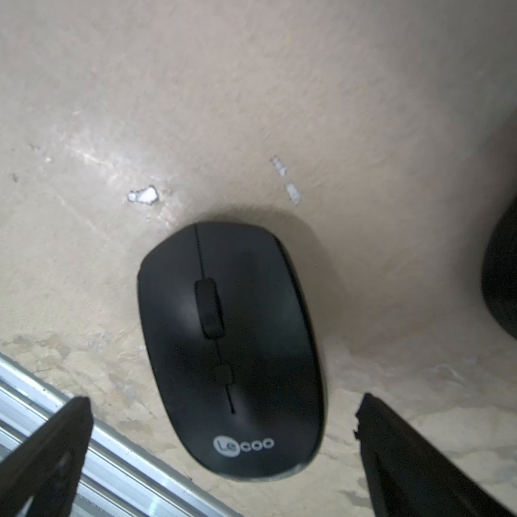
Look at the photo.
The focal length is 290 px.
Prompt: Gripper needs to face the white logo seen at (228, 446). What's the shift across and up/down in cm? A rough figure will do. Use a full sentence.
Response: The in-plane displacement between the gripper axis and the white logo seen at (228, 446) amounts to 0cm right and 1cm down.

